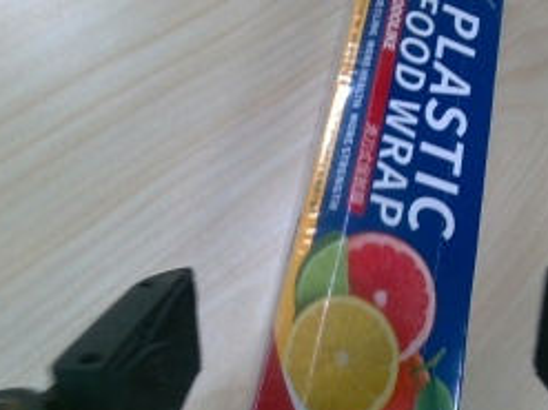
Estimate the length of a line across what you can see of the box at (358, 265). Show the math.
Real size ≈ 5.0 cm
Opposite edges: (291, 257), (471, 279)
Size in pixels = √((471 − 291)² + (279 − 257)²) = 181 px
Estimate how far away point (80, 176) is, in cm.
17.6
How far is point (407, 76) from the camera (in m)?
0.149
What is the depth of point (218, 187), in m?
0.184
